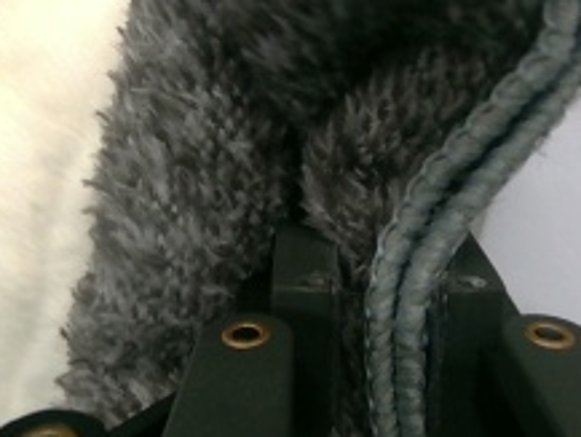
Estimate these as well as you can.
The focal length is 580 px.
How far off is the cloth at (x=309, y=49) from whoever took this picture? 7.8 cm
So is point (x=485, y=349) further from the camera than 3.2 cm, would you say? Yes
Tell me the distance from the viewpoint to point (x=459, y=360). 7.5 cm
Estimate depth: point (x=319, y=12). 7.3 cm
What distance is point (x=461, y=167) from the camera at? 7.2 cm
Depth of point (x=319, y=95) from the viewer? 8.3 cm
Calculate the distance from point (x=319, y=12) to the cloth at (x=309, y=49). 0.6 cm
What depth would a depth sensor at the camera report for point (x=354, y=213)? 8.2 cm
